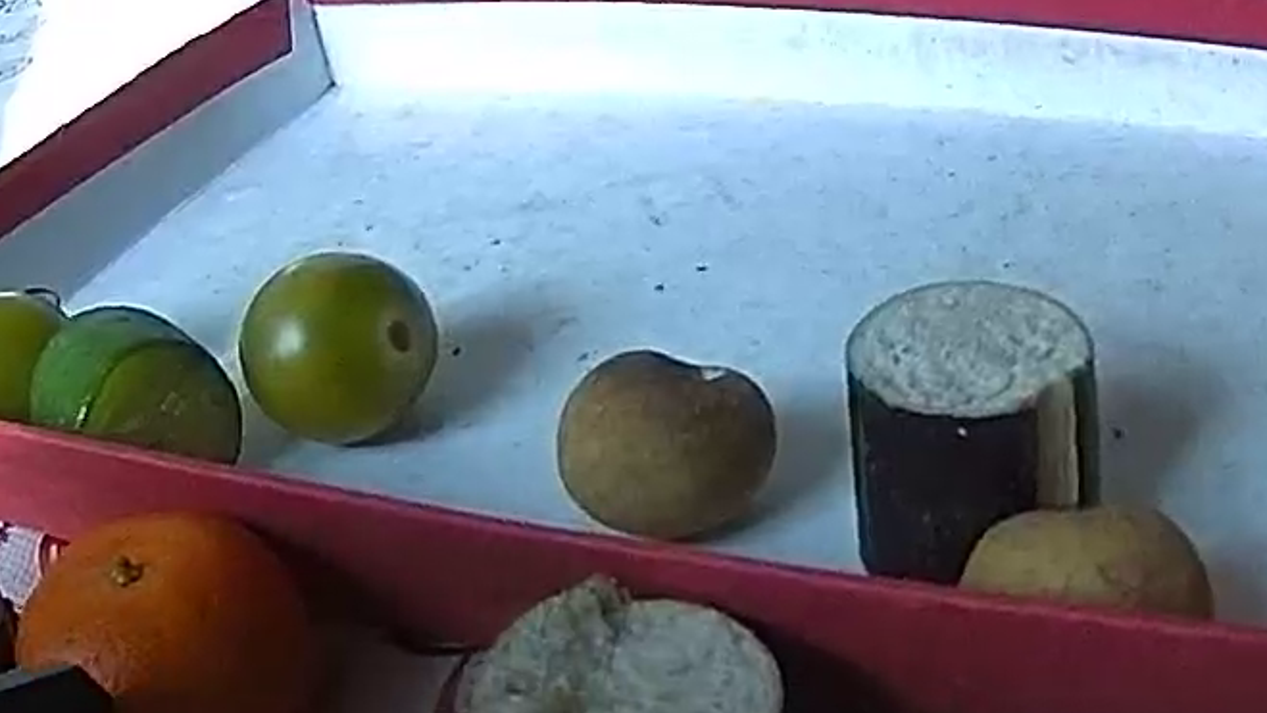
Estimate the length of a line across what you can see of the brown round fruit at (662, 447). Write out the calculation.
True span ≈ 3.1 cm
Endpoints: (558, 423), (770, 472)
Span in pixels = √((770 − 558)² + (472 − 423)²) = 218 px
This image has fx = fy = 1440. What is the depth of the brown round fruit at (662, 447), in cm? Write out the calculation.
Depth = focal length × true span / span in pixels = 1440 × 3.1 / 218 = 20.5 cm
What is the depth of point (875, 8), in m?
0.32
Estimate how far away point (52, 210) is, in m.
0.31
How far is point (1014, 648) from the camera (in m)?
0.15
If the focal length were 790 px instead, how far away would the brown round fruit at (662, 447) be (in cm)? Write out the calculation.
Depth = focal length × true span / span in pixels = 790 × 3.1 / 218 = 11.2 cm
